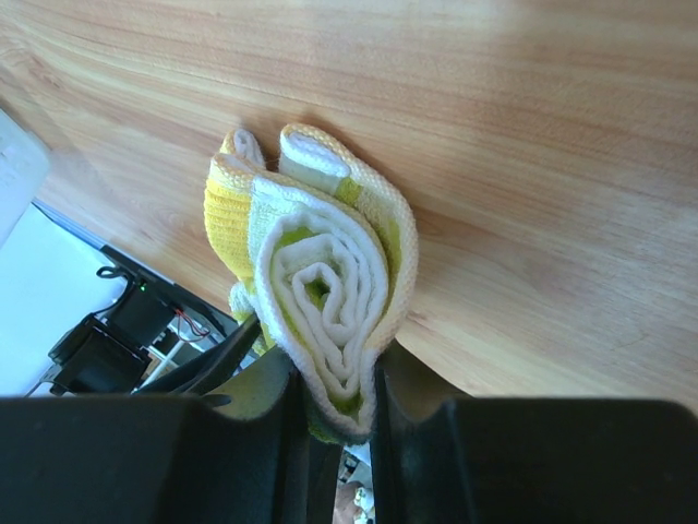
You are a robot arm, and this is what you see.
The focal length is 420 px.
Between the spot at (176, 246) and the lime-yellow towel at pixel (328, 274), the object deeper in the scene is the spot at (176, 246).
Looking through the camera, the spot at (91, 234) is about 54.7 cm away.
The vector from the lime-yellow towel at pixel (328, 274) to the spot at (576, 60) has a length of 7.5 cm.
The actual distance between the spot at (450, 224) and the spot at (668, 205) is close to 4.7 cm.
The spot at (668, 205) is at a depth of 7.1 cm.
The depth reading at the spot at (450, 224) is 10.9 cm.
